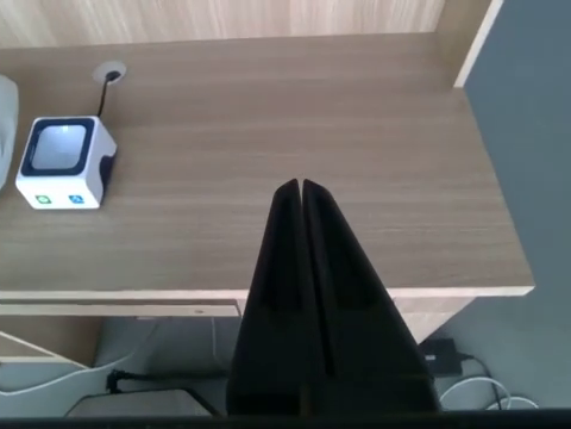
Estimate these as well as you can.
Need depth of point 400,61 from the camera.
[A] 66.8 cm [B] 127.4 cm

A

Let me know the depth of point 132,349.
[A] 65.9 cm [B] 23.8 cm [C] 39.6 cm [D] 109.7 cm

D

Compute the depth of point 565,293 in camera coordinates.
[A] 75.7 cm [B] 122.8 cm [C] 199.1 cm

B

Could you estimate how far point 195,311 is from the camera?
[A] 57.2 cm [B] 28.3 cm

A

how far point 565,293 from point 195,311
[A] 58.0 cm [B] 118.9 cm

B

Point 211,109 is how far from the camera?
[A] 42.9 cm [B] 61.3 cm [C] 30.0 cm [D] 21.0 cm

B

